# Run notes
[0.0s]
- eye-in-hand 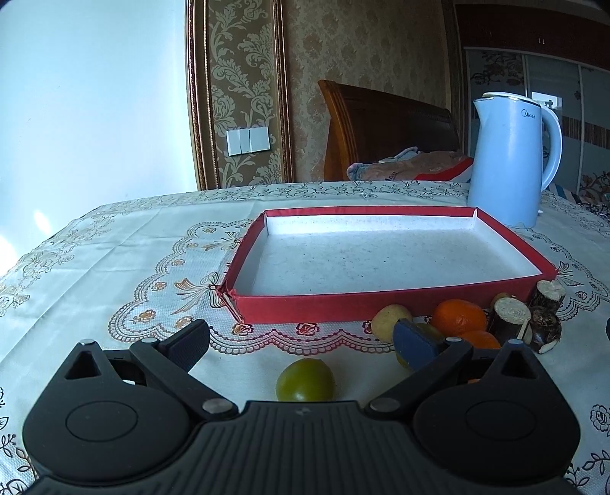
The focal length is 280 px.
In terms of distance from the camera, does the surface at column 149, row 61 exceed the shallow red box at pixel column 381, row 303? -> yes
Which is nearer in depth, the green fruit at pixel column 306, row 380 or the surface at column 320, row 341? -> green fruit at pixel column 306, row 380
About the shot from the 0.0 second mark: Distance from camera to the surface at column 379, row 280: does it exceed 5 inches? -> yes
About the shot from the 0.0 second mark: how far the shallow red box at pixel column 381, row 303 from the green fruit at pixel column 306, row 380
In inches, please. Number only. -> 3.6
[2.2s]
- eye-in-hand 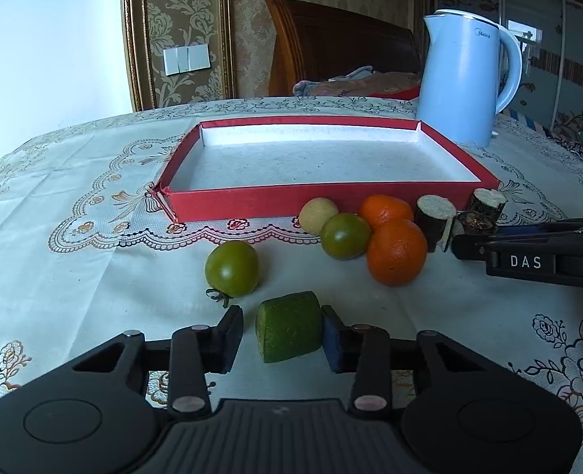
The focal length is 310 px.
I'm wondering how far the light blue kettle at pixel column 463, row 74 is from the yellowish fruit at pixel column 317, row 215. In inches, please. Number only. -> 15.8
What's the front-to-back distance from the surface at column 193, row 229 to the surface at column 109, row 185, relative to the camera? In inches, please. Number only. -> 2.7
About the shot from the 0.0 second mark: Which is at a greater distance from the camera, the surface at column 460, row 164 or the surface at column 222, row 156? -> surface at column 460, row 164
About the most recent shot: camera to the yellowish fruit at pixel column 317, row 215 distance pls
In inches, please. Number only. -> 9.1
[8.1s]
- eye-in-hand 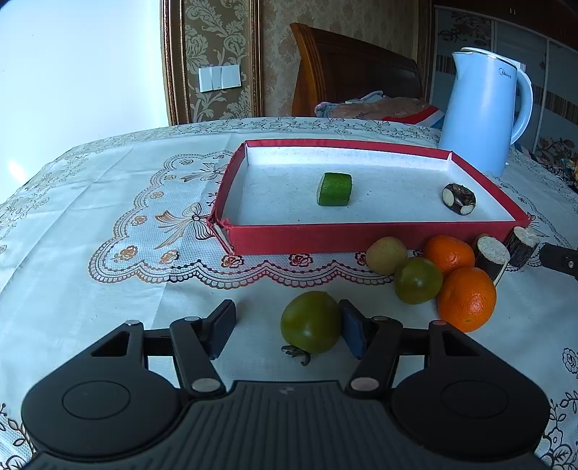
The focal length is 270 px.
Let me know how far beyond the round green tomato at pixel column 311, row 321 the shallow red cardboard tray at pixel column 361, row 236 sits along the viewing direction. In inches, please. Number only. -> 2.6
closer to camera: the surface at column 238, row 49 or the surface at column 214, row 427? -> surface at column 214, row 427
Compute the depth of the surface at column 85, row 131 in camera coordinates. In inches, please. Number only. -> 25.0
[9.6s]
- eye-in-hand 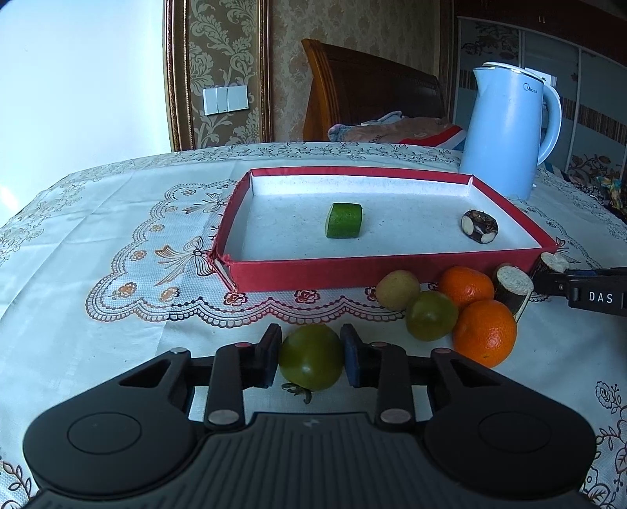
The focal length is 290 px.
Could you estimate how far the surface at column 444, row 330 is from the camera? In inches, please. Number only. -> 6.5
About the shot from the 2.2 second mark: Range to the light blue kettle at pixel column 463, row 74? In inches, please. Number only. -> 15.8
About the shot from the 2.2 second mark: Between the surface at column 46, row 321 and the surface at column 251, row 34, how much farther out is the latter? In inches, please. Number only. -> 36.0
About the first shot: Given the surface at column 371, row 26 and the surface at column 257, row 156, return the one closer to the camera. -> surface at column 257, row 156
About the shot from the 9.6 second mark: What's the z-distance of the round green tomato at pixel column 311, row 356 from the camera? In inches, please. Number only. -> 5.1
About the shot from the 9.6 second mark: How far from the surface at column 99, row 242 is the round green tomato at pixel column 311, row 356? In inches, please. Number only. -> 11.3
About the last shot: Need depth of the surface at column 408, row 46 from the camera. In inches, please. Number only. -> 66.2
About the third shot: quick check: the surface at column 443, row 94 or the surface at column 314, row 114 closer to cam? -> surface at column 314, row 114
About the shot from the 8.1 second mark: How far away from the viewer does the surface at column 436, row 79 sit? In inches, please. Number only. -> 107.3
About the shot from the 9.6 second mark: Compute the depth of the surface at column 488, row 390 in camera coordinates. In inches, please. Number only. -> 2.5
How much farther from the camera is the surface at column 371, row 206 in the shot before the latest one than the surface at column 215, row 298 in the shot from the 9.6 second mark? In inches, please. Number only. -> 2.4
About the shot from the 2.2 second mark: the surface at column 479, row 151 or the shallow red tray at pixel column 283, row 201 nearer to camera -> shallow red tray at pixel column 283, row 201
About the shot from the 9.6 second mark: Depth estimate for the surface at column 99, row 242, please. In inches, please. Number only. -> 10.7
